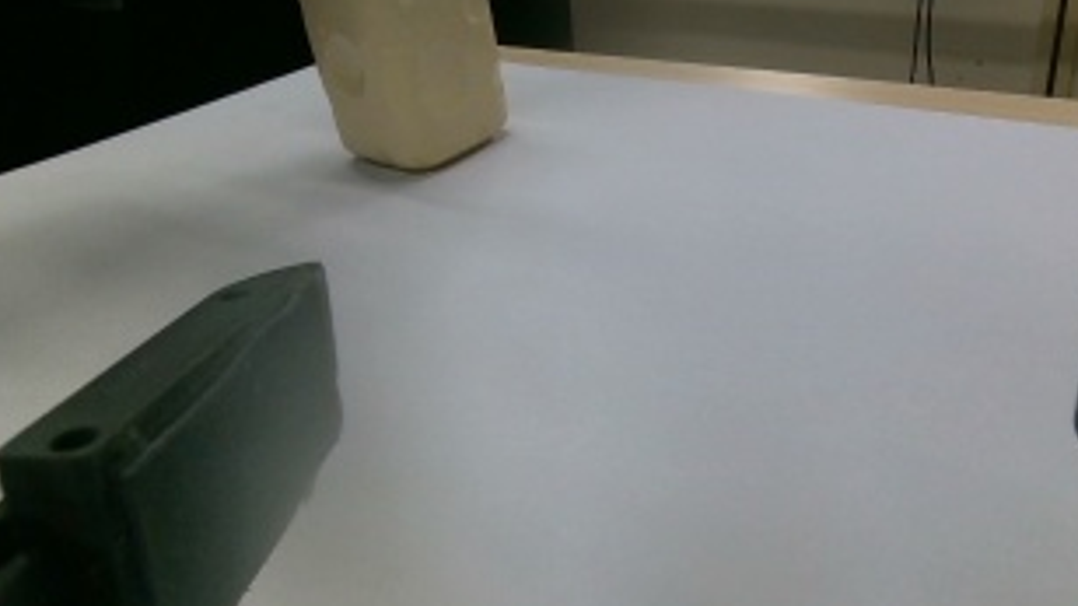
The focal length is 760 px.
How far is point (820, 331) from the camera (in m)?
0.26
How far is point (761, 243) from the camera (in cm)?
31.9
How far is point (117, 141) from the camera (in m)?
0.54
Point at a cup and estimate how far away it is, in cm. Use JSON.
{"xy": [404, 36], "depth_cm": 38.7}
